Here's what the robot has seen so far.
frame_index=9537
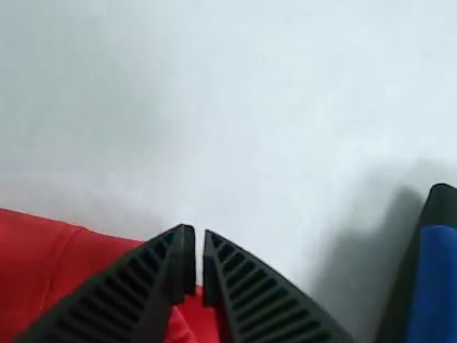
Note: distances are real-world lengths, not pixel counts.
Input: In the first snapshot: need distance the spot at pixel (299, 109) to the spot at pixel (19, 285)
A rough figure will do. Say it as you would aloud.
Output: Eleven centimetres
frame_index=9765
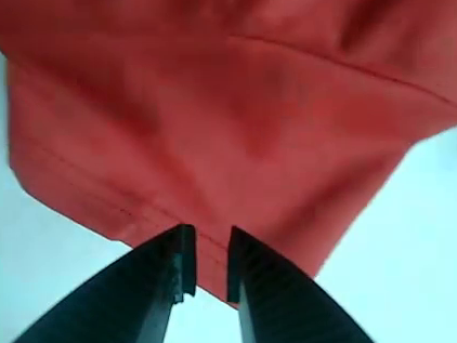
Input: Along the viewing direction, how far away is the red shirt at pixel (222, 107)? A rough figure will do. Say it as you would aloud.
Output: Sixteen centimetres
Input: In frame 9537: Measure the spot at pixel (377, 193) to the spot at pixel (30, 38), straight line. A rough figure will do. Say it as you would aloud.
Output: Thirteen centimetres
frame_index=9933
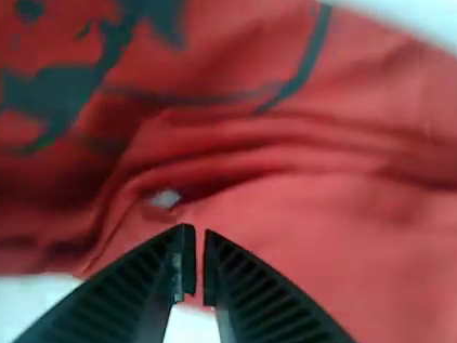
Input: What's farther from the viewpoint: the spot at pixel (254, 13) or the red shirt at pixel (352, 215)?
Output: The red shirt at pixel (352, 215)
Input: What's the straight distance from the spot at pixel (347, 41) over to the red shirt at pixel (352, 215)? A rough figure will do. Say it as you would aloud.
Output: Six centimetres
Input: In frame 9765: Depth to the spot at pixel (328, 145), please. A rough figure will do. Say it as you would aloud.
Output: Sixteen centimetres
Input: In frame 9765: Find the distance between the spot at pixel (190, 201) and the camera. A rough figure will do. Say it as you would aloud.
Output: Seventeen centimetres
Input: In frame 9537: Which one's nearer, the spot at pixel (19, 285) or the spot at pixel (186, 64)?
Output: The spot at pixel (19, 285)
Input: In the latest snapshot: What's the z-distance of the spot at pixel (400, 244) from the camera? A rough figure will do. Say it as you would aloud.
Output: Eighteen centimetres
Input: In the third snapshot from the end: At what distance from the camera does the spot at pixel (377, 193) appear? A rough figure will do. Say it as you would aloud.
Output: Eighteen centimetres
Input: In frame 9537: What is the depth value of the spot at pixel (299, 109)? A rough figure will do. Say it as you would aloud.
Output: Seventeen centimetres
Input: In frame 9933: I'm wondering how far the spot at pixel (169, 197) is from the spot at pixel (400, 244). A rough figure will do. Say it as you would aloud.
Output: Eight centimetres
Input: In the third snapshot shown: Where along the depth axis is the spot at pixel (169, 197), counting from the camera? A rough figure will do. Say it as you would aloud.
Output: Seventeen centimetres
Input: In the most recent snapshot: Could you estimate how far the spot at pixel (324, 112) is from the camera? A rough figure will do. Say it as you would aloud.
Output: Sixteen centimetres
